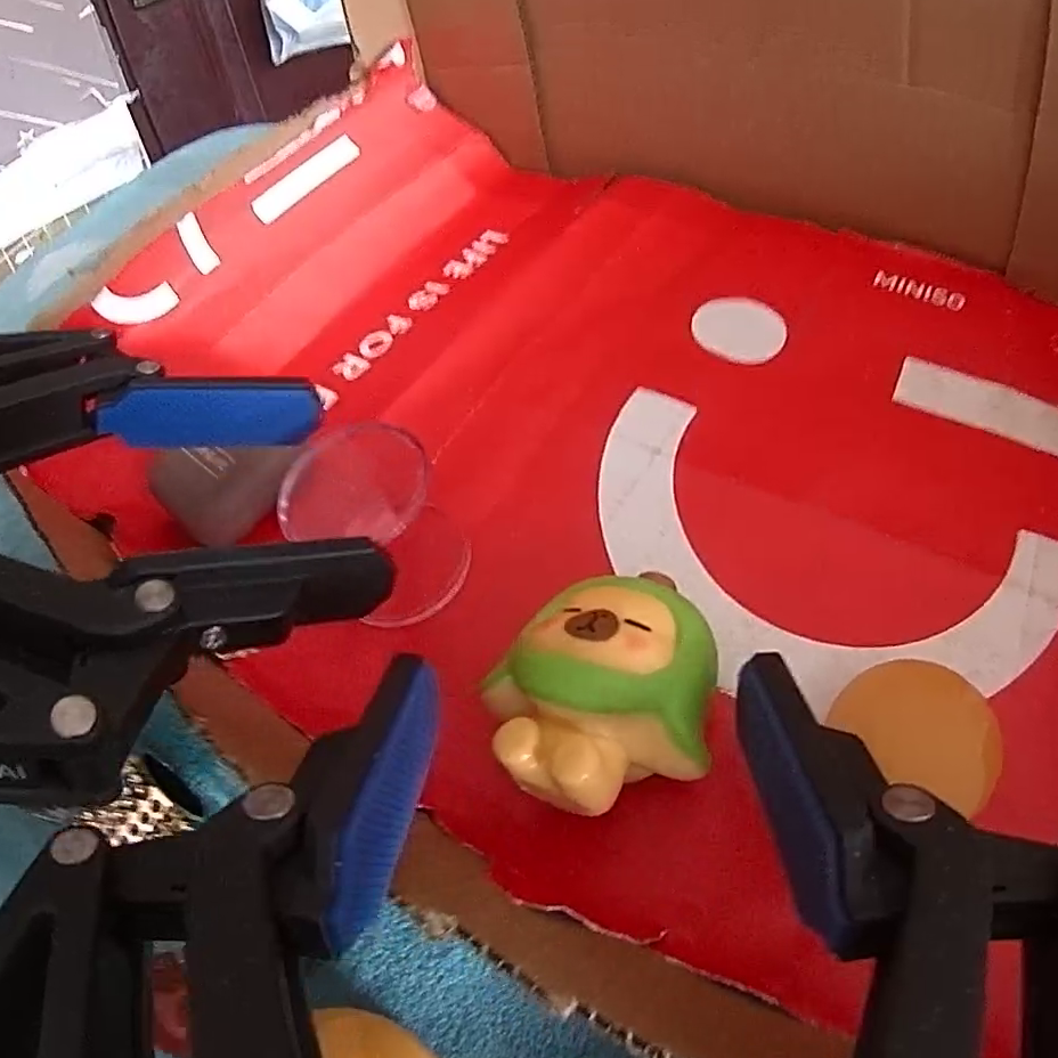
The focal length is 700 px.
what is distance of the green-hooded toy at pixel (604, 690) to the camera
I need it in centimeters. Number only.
11.6
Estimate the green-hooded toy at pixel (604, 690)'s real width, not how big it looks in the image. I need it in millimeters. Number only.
42
